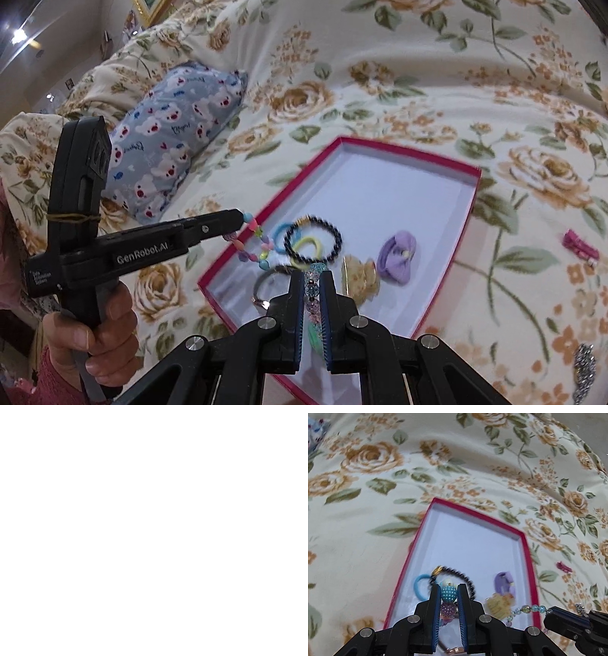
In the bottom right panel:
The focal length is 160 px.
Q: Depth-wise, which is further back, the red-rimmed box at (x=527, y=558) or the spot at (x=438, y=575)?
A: The red-rimmed box at (x=527, y=558)
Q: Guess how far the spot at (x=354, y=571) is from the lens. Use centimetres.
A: 18.3 centimeters
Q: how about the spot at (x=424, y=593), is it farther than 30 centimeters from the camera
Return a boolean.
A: False
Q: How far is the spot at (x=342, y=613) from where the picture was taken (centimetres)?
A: 14.2 centimeters
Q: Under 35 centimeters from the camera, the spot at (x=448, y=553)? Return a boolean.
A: True
